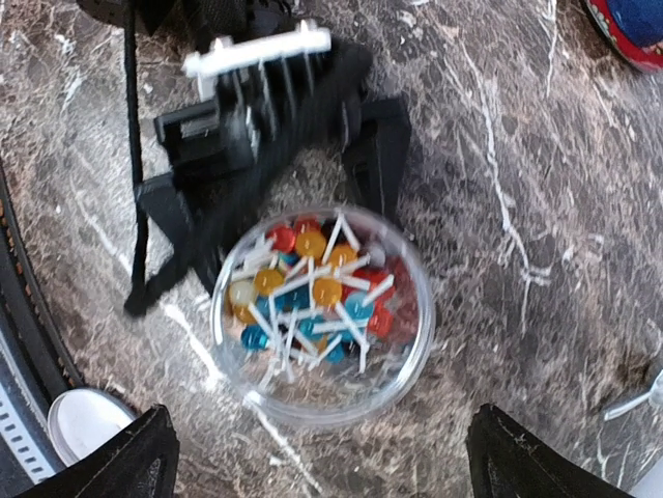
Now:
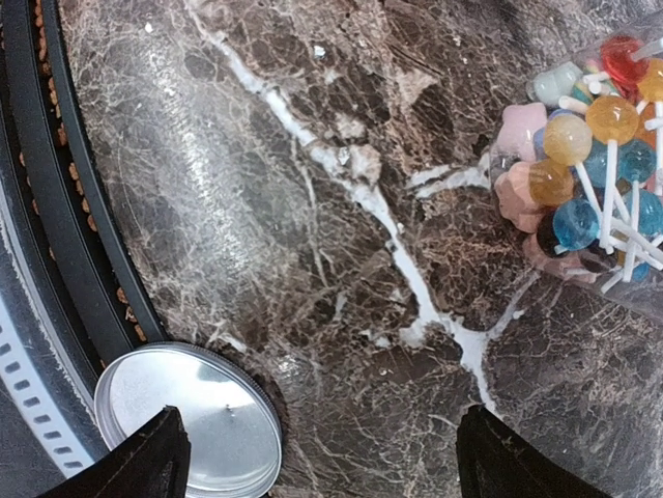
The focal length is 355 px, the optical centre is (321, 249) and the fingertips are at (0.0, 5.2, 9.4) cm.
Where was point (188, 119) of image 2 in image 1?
[83, 269]
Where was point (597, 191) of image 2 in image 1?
[266, 317]
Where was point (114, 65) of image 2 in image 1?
[42, 232]
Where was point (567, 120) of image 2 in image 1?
[237, 282]
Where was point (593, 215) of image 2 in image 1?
[261, 332]
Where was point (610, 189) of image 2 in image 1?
[273, 317]
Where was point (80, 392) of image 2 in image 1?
[40, 418]
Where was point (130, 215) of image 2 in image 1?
[60, 318]
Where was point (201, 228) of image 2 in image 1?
[95, 327]
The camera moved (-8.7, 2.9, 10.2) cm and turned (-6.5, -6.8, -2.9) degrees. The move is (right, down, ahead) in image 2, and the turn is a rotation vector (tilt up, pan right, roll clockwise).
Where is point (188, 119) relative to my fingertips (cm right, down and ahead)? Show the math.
In image 1: (83, 269)
Lens distortion: too large to triangulate
Depth by eye ≈ 11.9 cm
Right of the camera ≈ -4.9 cm
Down from the camera ≈ -4.8 cm
Offset = (right, down, depth) - fingertips = (-4.9, -4.8, 11.9) - (0.0, 5.2, 9.4) = (-4.9, -10.0, 2.5) cm
Between the fingers? no
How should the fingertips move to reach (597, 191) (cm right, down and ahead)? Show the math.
In image 1: (266, 317)
Lens distortion: too large to triangulate
Depth by eye ≈ 7.8 cm
Right of the camera ≈ 7.7 cm
Down from the camera ≈ -1.6 cm
Offset = (right, down, depth) - fingertips = (7.7, -1.6, 7.8) - (0.0, 5.2, 9.4) = (7.7, -6.8, -1.6) cm
Between the fingers? no
